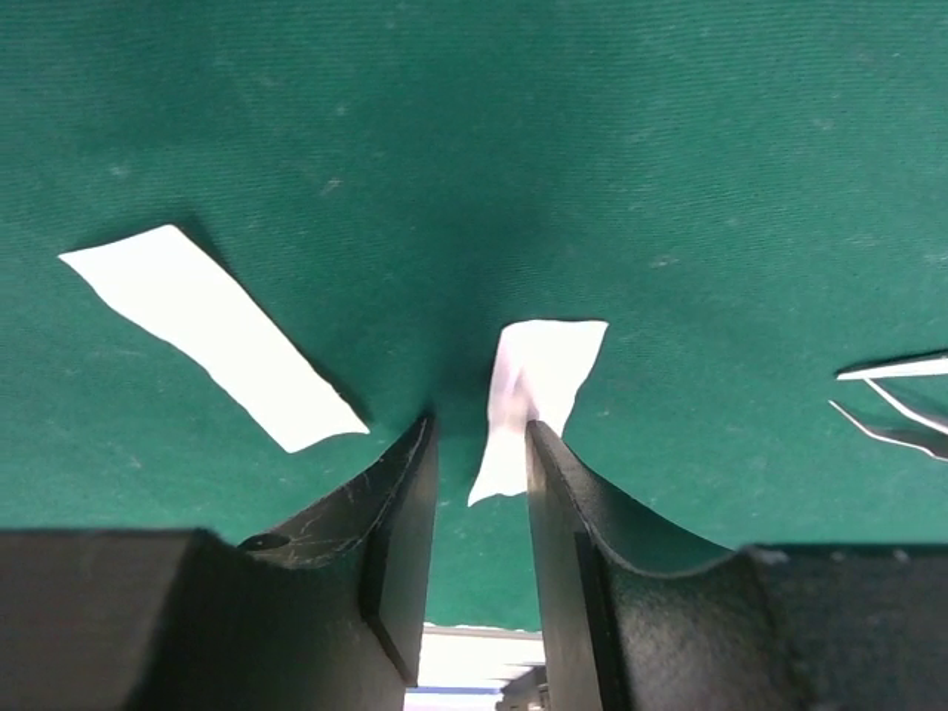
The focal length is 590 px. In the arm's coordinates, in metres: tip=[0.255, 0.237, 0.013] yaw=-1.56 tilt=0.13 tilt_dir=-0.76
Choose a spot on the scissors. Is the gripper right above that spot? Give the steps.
Scissors: pixel (916, 437)
Spot straight below the gripper: (479, 427)
Offset right in the image ≈ 0.129 m
Offset up in the image ≈ -0.017 m
Image right, in the arm's axes = (cos(yaw), sin(yaw)) = (cos(-1.56), sin(-1.56)) = (0.011, -1.000)
Image up, in the arm's axes = (-sin(yaw), cos(yaw)) = (1.000, 0.011)
Move = offset right × image right + offset up × image up = 0.129 × (0.011, -1.000) + (-0.017) × (1.000, 0.011) = (-0.016, -0.129) m
Goal = tip + move = (0.255, 0.237) + (-0.016, -0.129) = (0.239, 0.108) m
Length of the move = √((-0.016)² + (-0.129)²) = 0.130 m
Lined up (within 0.02 m)? 0.130 ≥ 0.02, so no
